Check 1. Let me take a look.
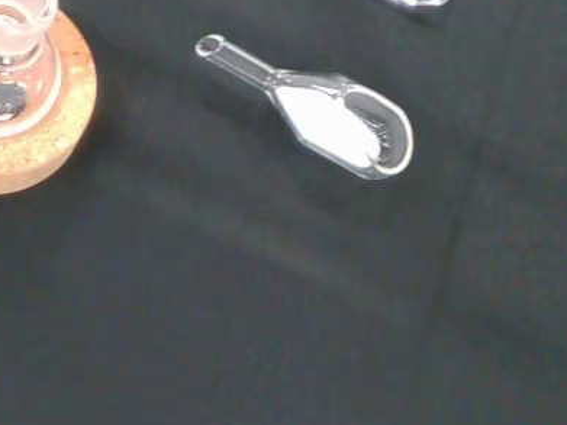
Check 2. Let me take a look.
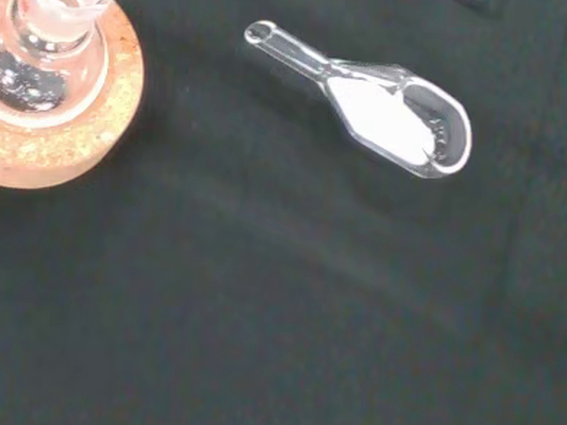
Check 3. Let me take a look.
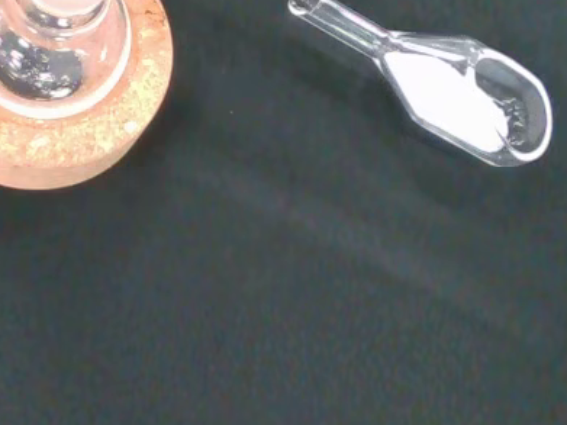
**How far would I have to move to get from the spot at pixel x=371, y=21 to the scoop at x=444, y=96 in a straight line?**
4.0 cm

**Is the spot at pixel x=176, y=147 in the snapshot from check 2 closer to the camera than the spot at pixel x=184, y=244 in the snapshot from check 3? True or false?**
false

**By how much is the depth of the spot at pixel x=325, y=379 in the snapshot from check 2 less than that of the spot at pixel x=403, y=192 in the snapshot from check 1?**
6.6 cm

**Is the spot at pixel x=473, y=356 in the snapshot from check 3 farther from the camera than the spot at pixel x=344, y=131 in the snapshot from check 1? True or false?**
false

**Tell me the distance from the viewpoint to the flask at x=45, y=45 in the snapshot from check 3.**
24.4 cm

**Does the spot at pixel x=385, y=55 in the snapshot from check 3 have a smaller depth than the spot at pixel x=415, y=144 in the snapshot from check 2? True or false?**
true

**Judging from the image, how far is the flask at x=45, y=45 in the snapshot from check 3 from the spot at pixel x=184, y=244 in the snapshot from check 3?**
8.2 cm

